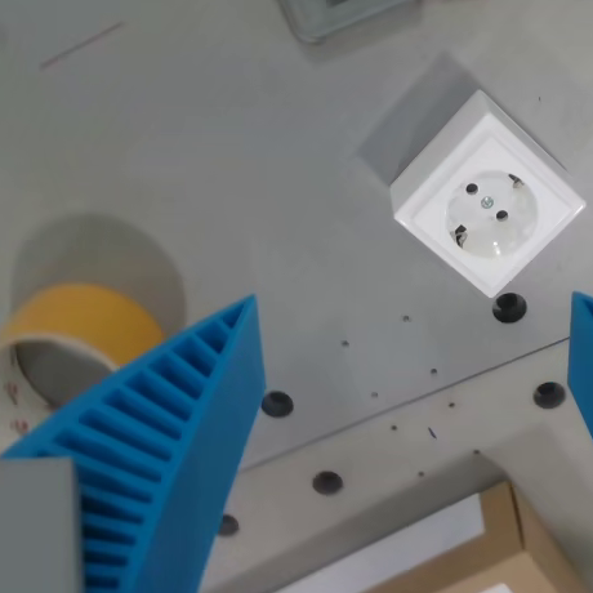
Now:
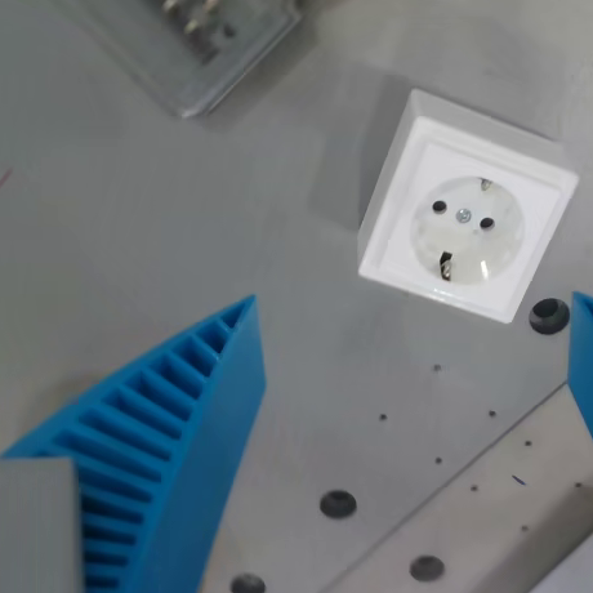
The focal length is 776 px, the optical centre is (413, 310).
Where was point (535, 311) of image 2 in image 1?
[498, 300]
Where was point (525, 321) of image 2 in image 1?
[491, 305]
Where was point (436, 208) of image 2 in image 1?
[468, 188]
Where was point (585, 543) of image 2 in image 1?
[466, 499]
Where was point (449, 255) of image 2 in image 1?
[464, 229]
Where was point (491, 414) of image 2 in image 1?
[433, 371]
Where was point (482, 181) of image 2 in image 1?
[516, 180]
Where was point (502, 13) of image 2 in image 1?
[568, 58]
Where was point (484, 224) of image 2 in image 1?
[499, 215]
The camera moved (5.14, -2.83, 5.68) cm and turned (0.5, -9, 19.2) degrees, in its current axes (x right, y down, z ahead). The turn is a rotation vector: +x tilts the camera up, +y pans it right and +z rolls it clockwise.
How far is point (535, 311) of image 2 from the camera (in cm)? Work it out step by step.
In image 1: (498, 300)
Lens distortion: small
Corrected for the turn = (498, 300) rotated by (-0.5, 9, -19.2) degrees = (615, 258)
Shift in x = 615 - 535 = 80 px
Pixels from centre = 615 - 413 = 202 px
Depth = (focal length * move right - pixels from centre * move ahead) / shift = (776 * 5.14 - 202 * 5.68) / 80 = (3988.64 - 1147.36) / 80 = 2841.28 / 80 = 35.5 cm
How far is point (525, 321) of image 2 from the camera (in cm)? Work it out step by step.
In image 1: (491, 305)
Lens distortion: small
Corrected for the turn = (491, 305) rotated by (-0.5, 9, -19.2) degrees = (610, 265)
Shift in x = 610 - 525 = 85 px
Pixels from centre = 610 - 413 = 197 px
Depth = (focal length * move right - pixels from centre * move ahead) / shift = (776 * 5.14 - 197 * 5.68) / 85 = (3988.64 - 1118.96) / 85 = 2869.68 / 85 = 33.8 cm
